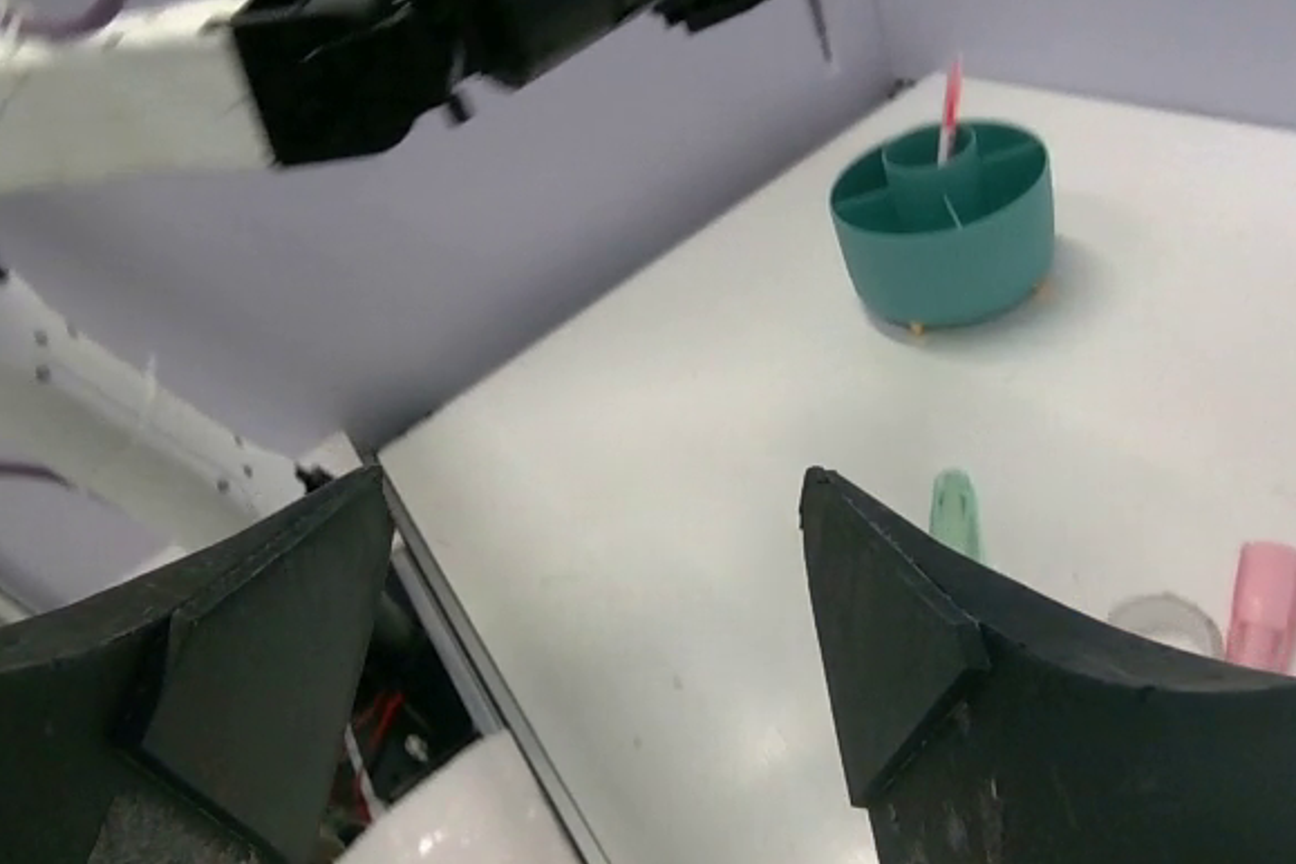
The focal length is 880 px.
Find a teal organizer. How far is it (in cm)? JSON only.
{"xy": [947, 245], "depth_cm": 56.9}
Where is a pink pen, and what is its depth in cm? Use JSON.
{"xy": [1270, 585], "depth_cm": 40.7}
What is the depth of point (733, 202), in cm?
96.6
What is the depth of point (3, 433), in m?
0.409
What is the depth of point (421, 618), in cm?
61.1
